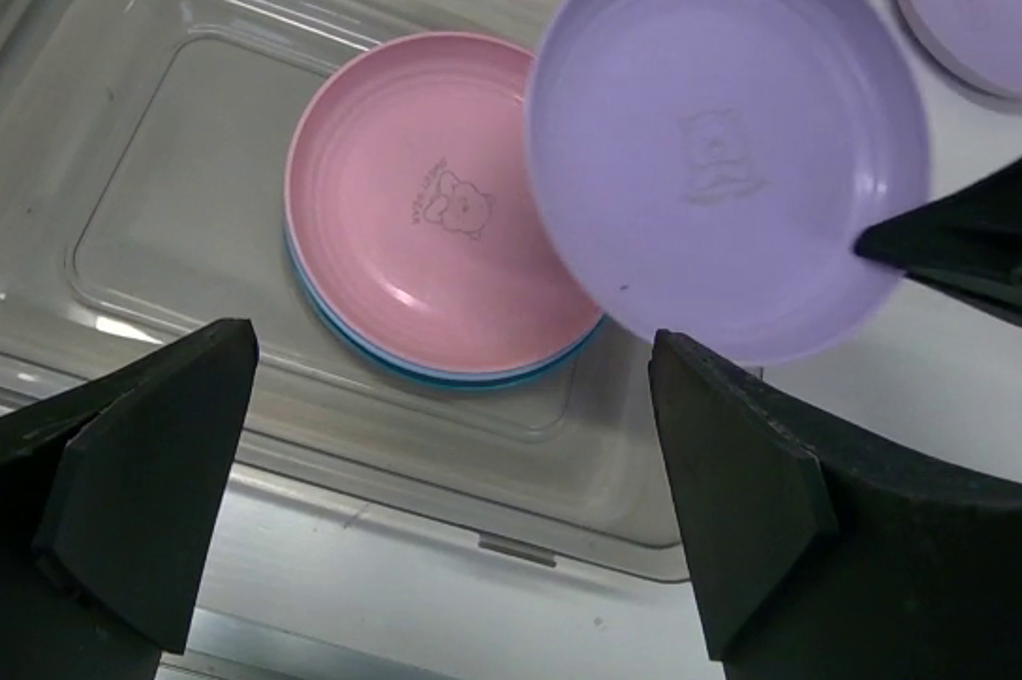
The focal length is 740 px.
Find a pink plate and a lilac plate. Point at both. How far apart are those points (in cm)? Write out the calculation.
Pink plate: pixel (416, 233), depth ≈ 40.0 cm
Lilac plate: pixel (726, 113), depth ≈ 34.1 cm
Gap across the image ≈ 15.8 cm
Depth gap = 40.0 - 34.1 = 5.9 cm
Total distance = √(gap across the image² + depth gap²) = √(15.8² + 5.9²) = 16.9 cm
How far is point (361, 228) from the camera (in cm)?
39.5
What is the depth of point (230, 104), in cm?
44.2
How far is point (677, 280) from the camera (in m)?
0.326
